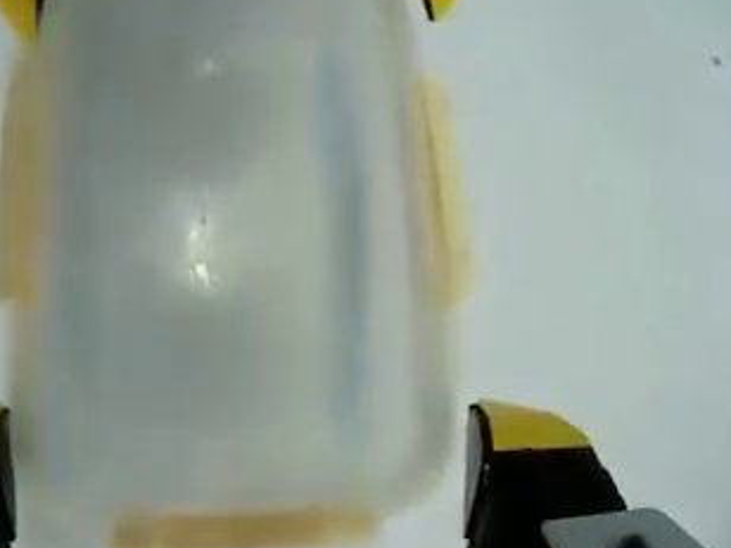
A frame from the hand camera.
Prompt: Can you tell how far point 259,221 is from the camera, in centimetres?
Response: 17.9

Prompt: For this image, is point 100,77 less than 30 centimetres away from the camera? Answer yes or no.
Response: yes

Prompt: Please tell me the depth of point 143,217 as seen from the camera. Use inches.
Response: 6.6

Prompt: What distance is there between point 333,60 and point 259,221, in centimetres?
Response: 7.9

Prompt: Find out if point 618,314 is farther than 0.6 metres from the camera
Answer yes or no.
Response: no

